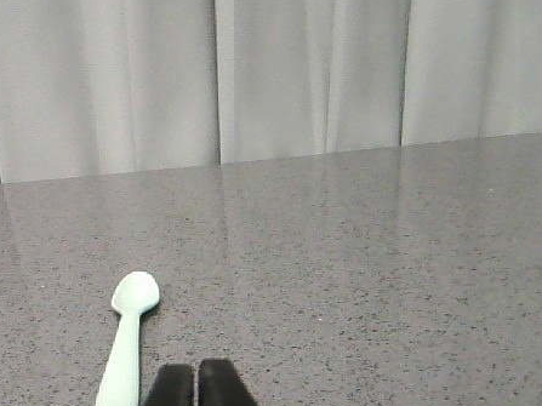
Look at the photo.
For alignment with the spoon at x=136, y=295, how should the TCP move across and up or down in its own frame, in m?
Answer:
0.033m to the left, then 0.105m down
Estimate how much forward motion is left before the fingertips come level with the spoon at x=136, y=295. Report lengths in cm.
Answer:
26.6cm
